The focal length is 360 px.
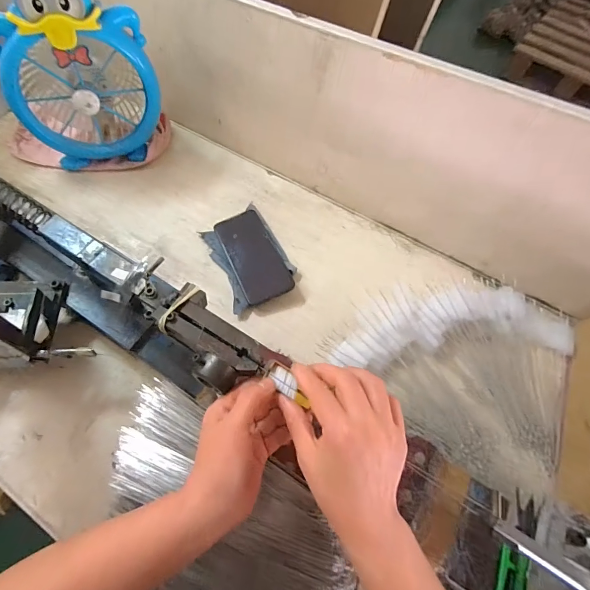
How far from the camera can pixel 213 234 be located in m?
0.586

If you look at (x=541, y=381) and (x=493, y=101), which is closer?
(x=493, y=101)

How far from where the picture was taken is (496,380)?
0.562m

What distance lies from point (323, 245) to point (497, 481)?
1.262 feet

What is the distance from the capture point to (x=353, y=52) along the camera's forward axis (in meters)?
0.449

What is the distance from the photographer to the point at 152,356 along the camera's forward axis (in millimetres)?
460

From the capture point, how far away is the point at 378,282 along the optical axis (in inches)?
22.04

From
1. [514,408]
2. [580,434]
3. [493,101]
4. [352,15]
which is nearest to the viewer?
[493,101]

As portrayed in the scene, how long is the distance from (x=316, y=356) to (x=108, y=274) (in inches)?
11.40

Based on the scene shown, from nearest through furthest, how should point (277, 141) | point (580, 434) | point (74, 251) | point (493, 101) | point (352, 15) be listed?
1. point (74, 251)
2. point (493, 101)
3. point (580, 434)
4. point (277, 141)
5. point (352, 15)

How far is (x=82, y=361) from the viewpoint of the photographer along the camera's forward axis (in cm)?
48.8

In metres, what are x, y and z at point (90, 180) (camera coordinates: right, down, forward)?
(-0.377, -0.210, 0.604)

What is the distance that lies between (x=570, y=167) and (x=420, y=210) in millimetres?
191

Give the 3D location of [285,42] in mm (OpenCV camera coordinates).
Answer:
(-15, -354, 471)

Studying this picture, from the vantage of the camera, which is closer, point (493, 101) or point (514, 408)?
point (493, 101)

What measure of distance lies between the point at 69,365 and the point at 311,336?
0.343 meters

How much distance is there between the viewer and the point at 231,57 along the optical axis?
53.6cm

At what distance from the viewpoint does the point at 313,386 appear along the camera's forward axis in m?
0.324

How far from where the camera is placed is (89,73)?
511 mm

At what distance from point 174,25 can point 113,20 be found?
0.370 feet

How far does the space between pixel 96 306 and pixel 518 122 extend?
0.574 metres

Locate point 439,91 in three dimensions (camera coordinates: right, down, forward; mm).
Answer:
(177, -255, 450)

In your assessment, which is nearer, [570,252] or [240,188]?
[570,252]
